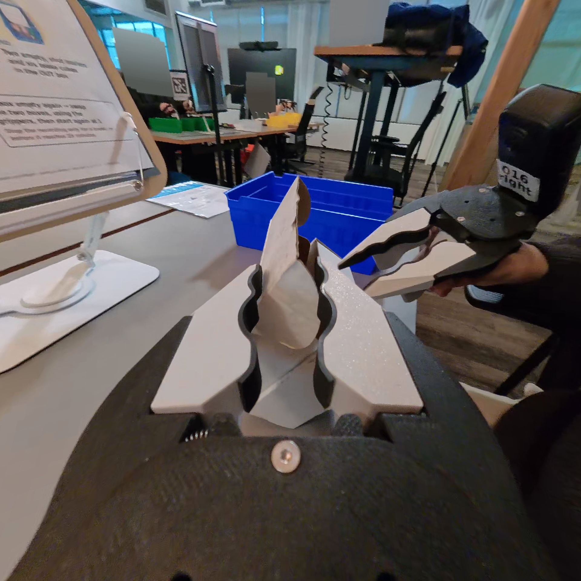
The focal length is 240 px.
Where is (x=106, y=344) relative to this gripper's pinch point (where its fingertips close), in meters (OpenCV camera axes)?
(-0.210, 0.076, 0.125)

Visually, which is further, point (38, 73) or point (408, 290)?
point (38, 73)

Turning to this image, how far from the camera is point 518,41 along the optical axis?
5.886ft

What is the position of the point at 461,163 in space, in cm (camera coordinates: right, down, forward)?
(160.5, -119.5, 229.4)

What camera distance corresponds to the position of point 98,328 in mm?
297

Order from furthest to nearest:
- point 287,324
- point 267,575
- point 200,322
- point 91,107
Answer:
1. point 91,107
2. point 287,324
3. point 200,322
4. point 267,575

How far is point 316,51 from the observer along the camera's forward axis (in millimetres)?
1385

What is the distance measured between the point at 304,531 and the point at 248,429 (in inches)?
7.70

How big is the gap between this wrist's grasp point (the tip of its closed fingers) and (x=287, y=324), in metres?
0.037

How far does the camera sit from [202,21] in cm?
105.3

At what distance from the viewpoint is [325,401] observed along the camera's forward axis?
0.250ft

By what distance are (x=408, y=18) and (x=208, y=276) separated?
1624 millimetres

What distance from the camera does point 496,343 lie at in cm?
130.0

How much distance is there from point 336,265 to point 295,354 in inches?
4.50

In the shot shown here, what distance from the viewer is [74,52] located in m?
0.261

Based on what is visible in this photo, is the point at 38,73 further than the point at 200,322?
Yes

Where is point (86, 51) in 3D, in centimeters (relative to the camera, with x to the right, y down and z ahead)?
(-22.7, -26.6, 27.1)

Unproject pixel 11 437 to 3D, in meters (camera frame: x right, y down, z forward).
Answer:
(-0.228, 0.120, 0.199)

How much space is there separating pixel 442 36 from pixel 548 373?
60.94 inches

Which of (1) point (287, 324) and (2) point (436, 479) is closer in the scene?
(2) point (436, 479)

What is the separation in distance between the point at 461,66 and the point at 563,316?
162.2cm

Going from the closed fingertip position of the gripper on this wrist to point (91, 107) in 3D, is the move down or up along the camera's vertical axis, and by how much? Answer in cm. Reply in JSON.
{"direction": "up", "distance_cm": 18.8}

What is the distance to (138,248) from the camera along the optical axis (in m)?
0.458

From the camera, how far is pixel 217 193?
0.754 meters

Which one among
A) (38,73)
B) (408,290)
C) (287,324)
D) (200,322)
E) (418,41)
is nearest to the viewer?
(200,322)

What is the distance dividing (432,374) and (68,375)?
0.323 m

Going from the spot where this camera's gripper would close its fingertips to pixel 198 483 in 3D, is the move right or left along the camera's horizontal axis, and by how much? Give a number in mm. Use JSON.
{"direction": "left", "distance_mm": 17}
